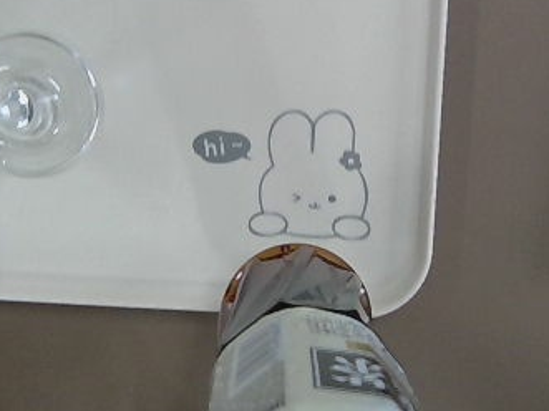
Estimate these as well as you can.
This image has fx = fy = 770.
> distance camera the point at [264, 67]
Answer in cm. A rough figure will do.
37cm
> Quick check: how far is the point at [306, 17] from the point at [224, 239]? Answer in cm. A rough figure will do.
12cm
> For my depth test, please say which of the point at [276, 375] and the point at [508, 410] is the farther object.
the point at [508, 410]
> What's the depth of the point at [306, 17] in this frame? Answer in cm. A rough figure will do.
36cm
> need distance the point at [508, 410] to the point at [276, 375]
Answer in cm. A rough figure will do.
23cm
